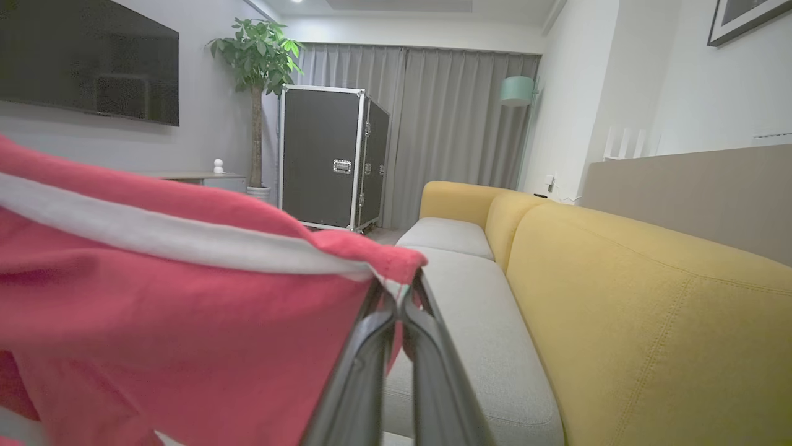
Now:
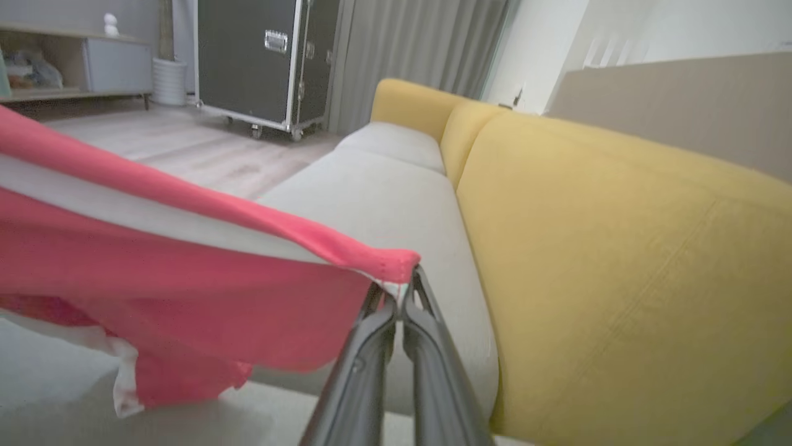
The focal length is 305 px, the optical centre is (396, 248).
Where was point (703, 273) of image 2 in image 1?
[692, 331]
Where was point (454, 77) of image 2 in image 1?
[490, 171]
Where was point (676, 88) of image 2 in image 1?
[681, 176]
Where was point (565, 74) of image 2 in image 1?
[589, 165]
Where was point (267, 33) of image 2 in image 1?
[335, 162]
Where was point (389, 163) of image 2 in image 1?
[443, 256]
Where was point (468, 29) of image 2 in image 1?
[497, 132]
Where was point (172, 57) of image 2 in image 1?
[260, 183]
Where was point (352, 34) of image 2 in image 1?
[399, 150]
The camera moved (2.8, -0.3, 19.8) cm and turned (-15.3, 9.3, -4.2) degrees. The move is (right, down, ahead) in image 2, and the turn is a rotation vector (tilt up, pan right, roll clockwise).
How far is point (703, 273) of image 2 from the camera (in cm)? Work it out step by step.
Match in image 1: (692, 331)
Lens distortion: too large to triangulate
Depth by eye ≈ 29.5 cm
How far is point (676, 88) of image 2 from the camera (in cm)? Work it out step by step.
Match in image 1: (681, 176)
Lens distortion: too large to triangulate
Depth by eye ≈ 70.1 cm
